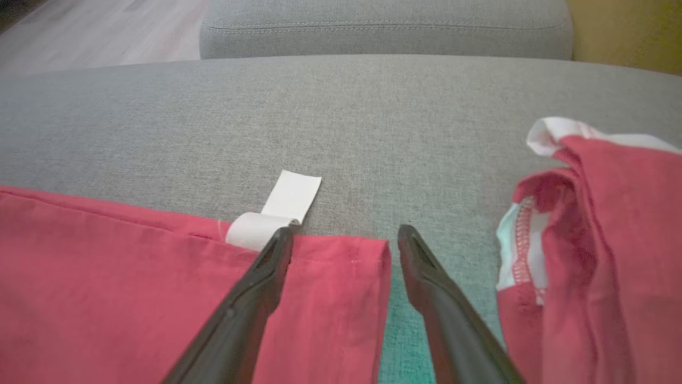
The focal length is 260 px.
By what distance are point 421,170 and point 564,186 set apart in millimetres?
70

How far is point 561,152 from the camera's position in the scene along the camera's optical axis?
0.323ft

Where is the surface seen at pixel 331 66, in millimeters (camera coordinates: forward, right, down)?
(230, -9, -130)

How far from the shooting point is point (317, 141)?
17.1 cm

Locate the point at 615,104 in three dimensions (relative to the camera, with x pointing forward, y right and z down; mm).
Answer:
(188, 209, -83)

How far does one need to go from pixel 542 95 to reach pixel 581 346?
0.19m

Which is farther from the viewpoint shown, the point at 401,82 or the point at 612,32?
the point at 612,32

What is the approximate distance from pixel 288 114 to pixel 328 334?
149 mm

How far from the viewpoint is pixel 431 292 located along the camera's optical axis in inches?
3.02

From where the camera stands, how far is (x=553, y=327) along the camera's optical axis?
0.08 meters

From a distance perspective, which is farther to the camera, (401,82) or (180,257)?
(401,82)

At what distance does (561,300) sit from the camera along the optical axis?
0.09 m

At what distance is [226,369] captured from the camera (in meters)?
0.06

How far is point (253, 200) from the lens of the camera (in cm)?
14.8

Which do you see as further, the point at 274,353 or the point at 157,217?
the point at 157,217

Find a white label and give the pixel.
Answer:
[290, 205]

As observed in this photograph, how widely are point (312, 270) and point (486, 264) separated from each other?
0.08m

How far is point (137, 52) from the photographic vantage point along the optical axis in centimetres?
101.3
